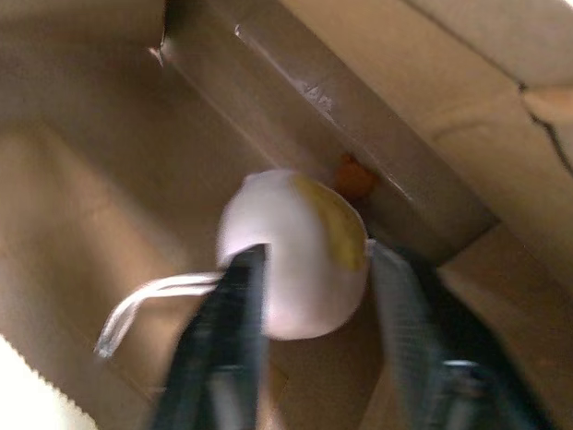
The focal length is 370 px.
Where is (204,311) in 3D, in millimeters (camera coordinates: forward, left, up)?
(73, 17, -20)

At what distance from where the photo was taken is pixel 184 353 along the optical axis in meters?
0.066

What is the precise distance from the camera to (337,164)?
22.9 cm

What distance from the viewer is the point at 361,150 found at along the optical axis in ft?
0.745

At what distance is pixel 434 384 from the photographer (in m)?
0.062

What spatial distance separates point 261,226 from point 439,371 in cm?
8.3

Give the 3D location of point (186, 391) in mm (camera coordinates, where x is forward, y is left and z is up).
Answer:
(60, 17, -30)

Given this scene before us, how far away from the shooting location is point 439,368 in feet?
0.201

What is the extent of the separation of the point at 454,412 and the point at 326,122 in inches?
7.52

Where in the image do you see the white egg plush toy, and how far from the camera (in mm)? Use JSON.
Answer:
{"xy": [298, 244], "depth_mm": 130}

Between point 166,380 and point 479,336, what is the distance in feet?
0.185

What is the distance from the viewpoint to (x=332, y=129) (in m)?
0.228

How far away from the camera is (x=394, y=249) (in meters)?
0.092

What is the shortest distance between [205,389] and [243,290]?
0.86 inches

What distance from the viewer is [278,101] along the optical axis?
229 millimetres
